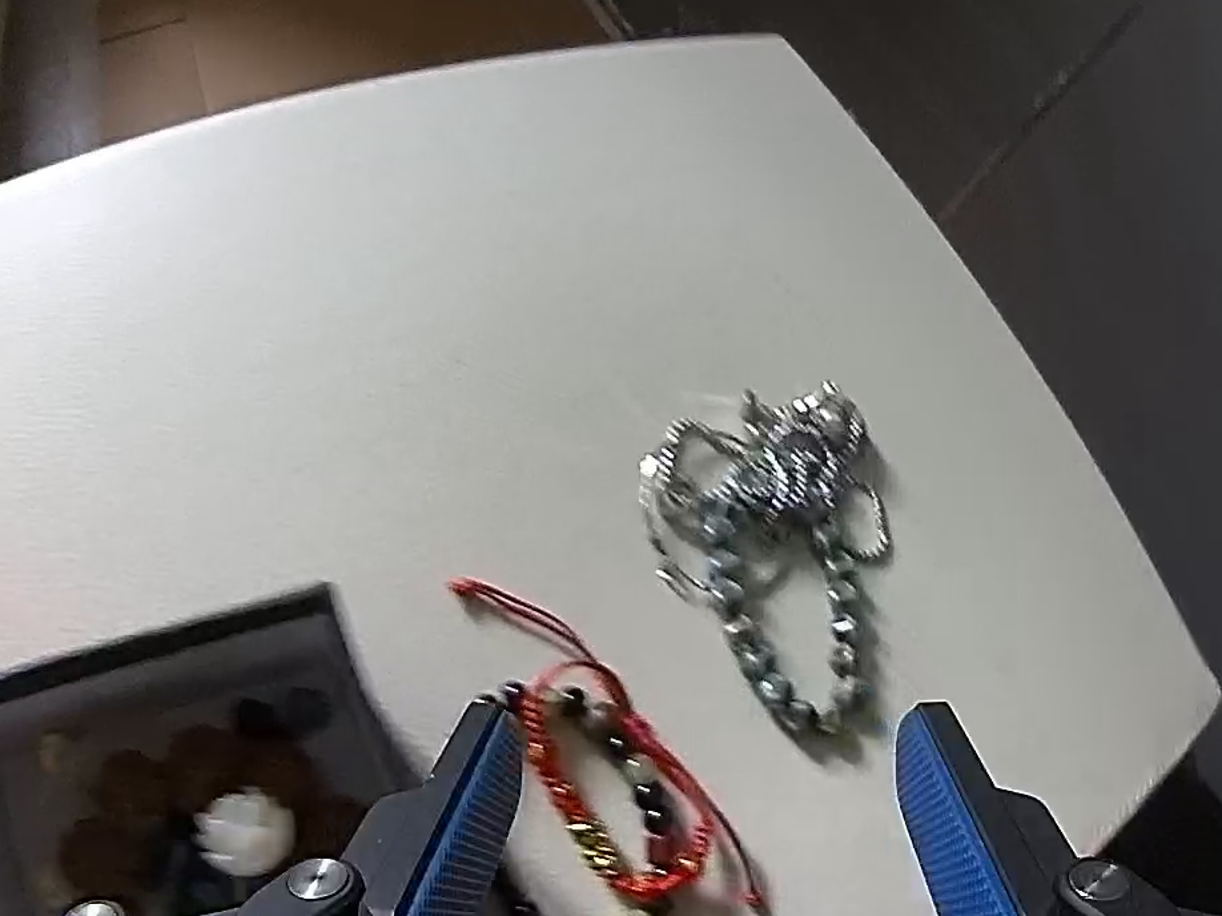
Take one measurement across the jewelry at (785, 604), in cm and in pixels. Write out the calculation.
Actual span ≈ 10.0 cm
Edge pixels: (741, 411), (815, 732)
Span in the image = sqrt((815 - 741)^2 + (732 - 411)^2) = 329 px
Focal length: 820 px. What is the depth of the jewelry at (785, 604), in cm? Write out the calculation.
Depth = focal length * actual span / span in the image = 820 * 10.0 / 329 = 24.9 cm
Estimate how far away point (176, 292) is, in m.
0.202
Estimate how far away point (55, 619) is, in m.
0.157
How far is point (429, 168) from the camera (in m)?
0.252
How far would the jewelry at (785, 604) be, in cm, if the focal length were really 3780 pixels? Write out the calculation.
Depth = focal length * actual span / span in the image = 3780 * 10.0 / 329 = 114.9 cm
